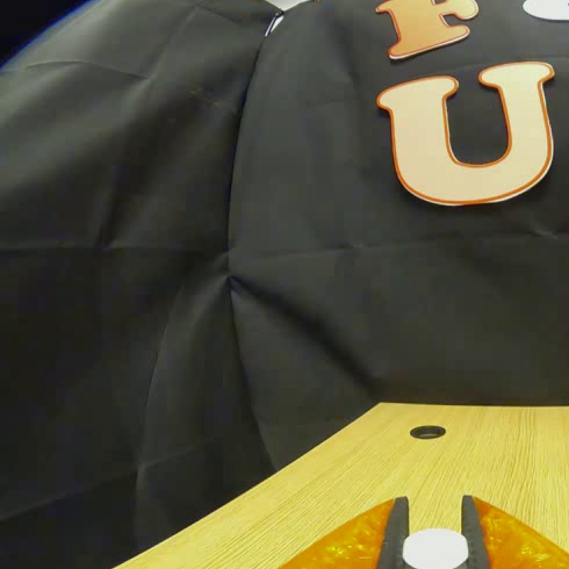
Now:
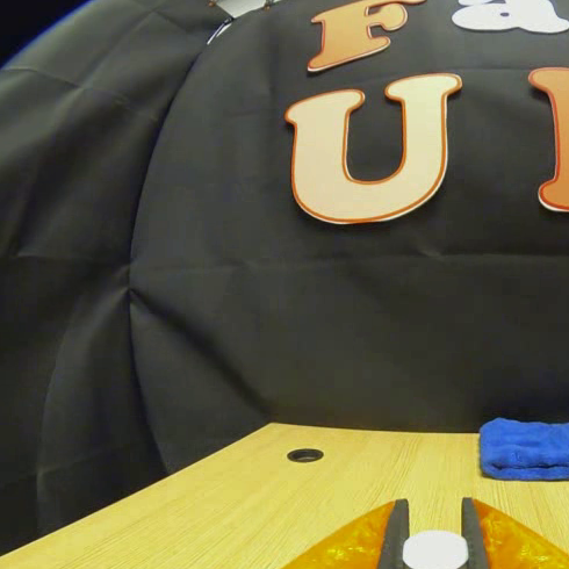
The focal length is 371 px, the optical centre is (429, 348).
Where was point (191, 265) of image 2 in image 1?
[297, 251]
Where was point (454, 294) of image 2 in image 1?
[566, 273]
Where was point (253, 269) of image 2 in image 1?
[365, 253]
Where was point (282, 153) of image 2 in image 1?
[380, 139]
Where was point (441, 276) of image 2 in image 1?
[553, 256]
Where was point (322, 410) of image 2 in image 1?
[437, 387]
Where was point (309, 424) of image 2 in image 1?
[421, 402]
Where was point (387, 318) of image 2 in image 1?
[502, 297]
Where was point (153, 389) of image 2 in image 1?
[261, 372]
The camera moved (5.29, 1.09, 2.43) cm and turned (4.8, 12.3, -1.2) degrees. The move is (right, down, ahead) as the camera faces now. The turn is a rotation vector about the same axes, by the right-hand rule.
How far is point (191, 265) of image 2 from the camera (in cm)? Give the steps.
Match in image 1: (297, 251)
Lens distortion: too large to triangulate
Estimated depth ≈ 49.5 cm
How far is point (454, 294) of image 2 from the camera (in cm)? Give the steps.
Match in image 1: (566, 273)
Lens distortion: too large to triangulate
Estimated depth ≈ 53.0 cm
